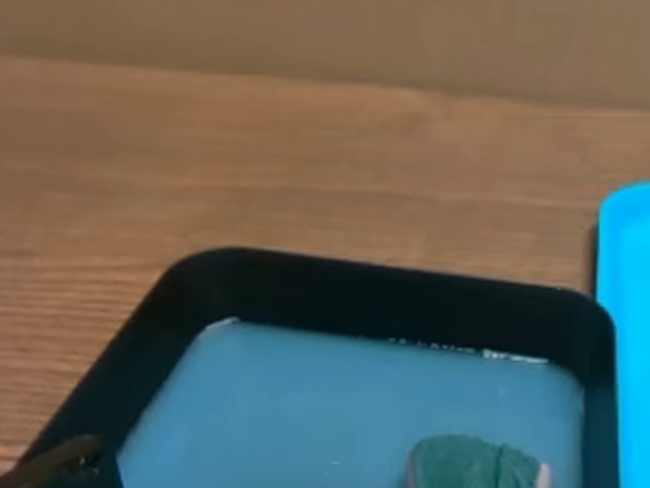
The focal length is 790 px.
The point at [192, 163] lies at roughly 0.516 m from the camera.
The camera's distance to the point at [124, 414] comes out to 0.318 m.
Between the point at [370, 153] and the point at [218, 332], the one more in the foreground is the point at [218, 332].
The depth of the point at [271, 368] is 0.346 m.
The point at [351, 281] lies at roughly 0.345 m from the camera.
The scene depth at the point at [363, 288] is 0.345 m.
The estimated distance from the point at [192, 163] to the point at [351, 281] is 0.205 m.
Straight-line distance, the point at [363, 288] to the point at [271, 368]: 0.050 m.
